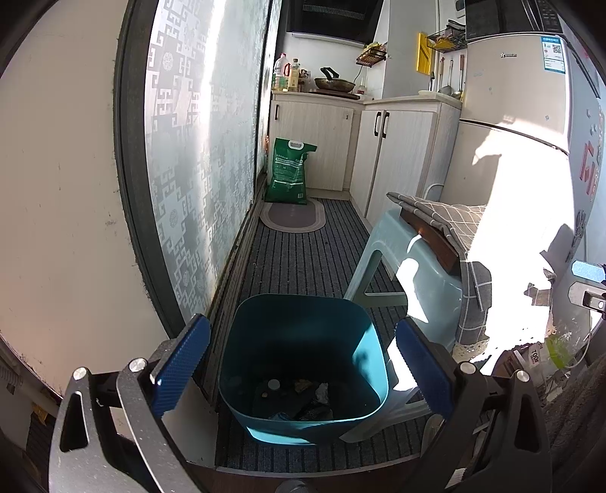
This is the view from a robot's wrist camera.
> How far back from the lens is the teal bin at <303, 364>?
49.4 cm
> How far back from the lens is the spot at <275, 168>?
139.7 cm
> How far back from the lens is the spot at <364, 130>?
124.3 cm
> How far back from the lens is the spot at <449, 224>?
25.2 cm
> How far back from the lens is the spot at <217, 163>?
50.3 cm
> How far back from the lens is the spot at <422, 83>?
113.4 cm
